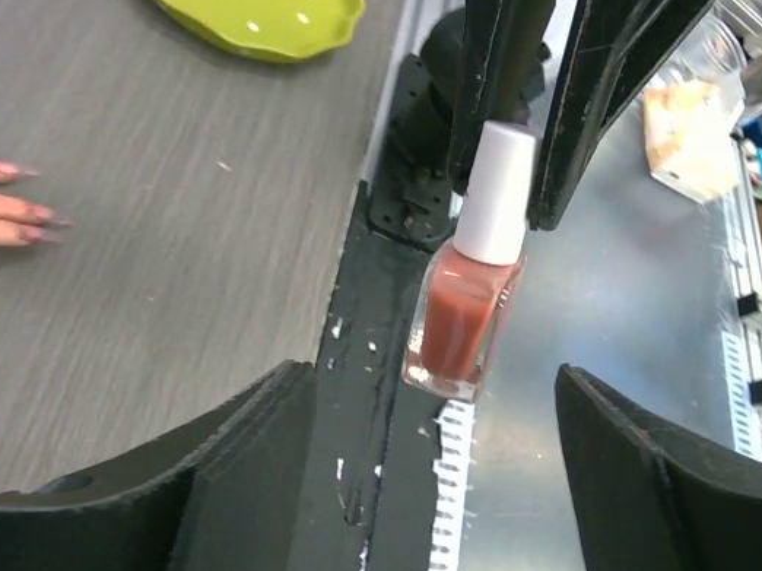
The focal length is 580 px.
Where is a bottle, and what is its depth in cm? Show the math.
Pixel: (472, 275)
Edge pixels: (430, 392), (526, 127)
Size in pixels = √((526 − 430)² + (392 − 127)²) = 282 px
True size ≈ 6.3 cm
Distance = focal length × true size / size in pixels = 580 × 6.3 / 282 = 13.0 cm
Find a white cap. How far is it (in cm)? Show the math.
Pixel: (492, 221)
Edge pixels: (482, 262), (518, 125)
Size in pixels = √((518 − 482)² + (262 − 125)²) = 142 px
True size ≈ 3.0 cm
Distance = focal length × true size / size in pixels = 580 × 3.0 / 142 = 12.3 cm
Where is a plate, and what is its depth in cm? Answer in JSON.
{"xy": [272, 5], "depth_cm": 46.1}
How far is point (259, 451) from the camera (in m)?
0.104
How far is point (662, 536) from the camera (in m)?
0.079
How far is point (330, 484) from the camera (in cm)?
35.6
